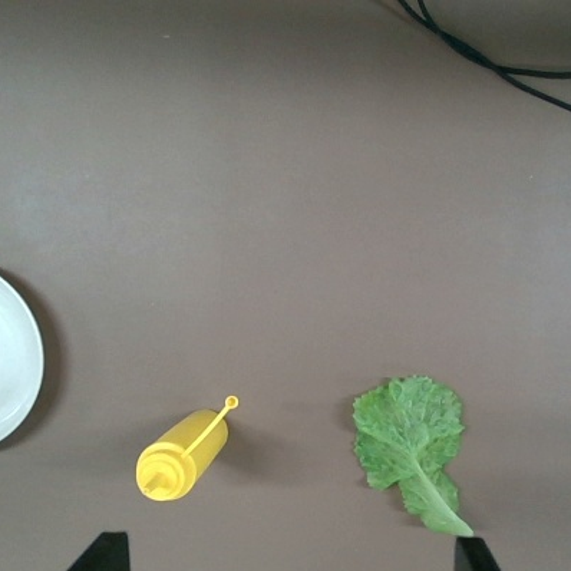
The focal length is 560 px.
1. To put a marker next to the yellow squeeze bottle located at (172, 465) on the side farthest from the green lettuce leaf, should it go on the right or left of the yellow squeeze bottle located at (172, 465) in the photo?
left
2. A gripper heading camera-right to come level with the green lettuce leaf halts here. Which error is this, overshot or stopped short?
stopped short
